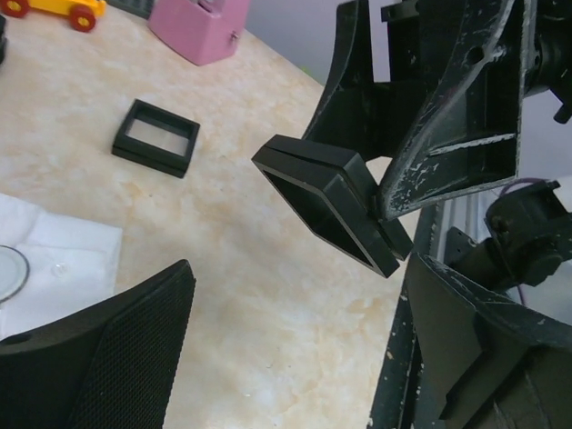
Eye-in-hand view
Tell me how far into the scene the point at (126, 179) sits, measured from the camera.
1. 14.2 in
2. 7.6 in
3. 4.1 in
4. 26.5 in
1

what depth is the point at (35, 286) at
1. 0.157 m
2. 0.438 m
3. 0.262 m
3

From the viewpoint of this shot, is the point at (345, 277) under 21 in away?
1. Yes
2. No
1

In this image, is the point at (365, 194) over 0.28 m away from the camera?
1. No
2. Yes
1

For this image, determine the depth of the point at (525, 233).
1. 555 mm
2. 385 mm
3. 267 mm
2

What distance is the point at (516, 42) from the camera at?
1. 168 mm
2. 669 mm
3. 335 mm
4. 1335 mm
1

